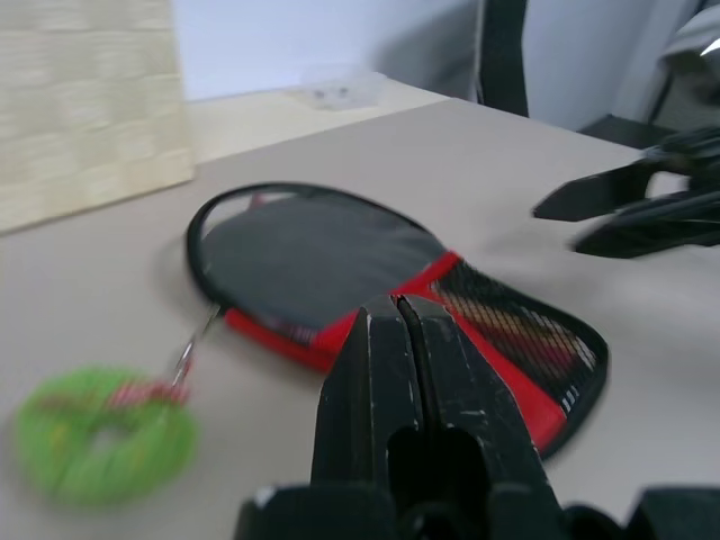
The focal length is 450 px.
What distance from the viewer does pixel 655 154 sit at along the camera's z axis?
0.850ft

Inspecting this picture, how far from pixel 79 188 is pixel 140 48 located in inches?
5.04

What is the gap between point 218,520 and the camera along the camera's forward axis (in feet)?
0.614

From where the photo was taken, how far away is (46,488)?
0.186 m

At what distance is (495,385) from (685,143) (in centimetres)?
24.3

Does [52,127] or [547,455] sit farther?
[52,127]

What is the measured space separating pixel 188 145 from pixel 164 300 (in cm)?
20.9

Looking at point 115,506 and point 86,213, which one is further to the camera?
point 86,213

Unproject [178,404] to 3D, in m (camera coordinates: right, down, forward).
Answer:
(-0.091, 0.065, 0.221)

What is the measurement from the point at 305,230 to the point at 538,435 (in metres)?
0.220

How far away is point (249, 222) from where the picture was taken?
1.139ft

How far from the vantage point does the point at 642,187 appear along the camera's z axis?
27.7 cm

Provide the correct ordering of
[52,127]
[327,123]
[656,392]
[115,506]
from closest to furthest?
1. [115,506]
2. [656,392]
3. [52,127]
4. [327,123]

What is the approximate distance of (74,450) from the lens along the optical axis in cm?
19.2

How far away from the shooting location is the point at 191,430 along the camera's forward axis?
21.4 cm

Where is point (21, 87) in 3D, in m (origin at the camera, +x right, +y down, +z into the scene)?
(-0.243, -0.134, 0.316)

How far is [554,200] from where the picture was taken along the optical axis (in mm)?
294
